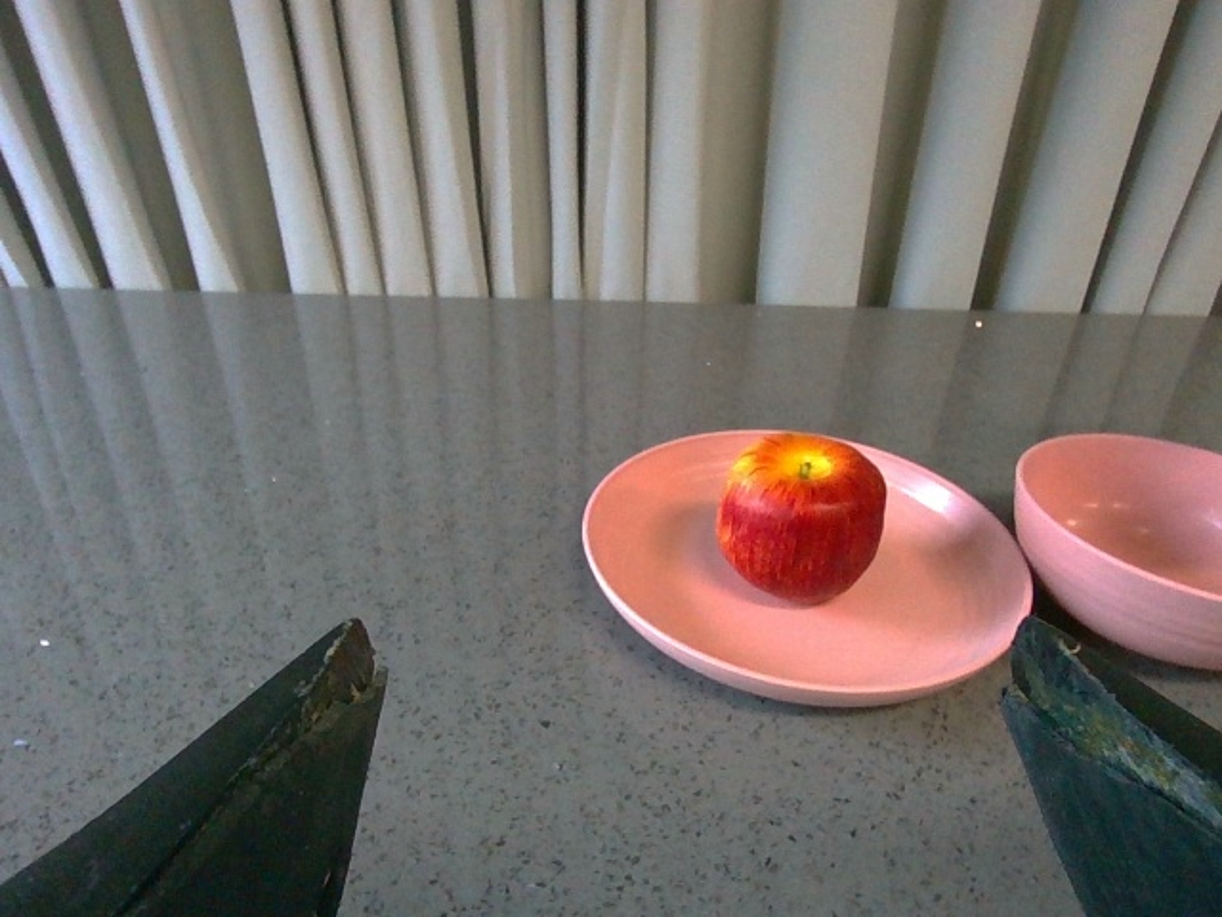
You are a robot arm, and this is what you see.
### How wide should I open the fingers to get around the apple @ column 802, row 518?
0.066 m

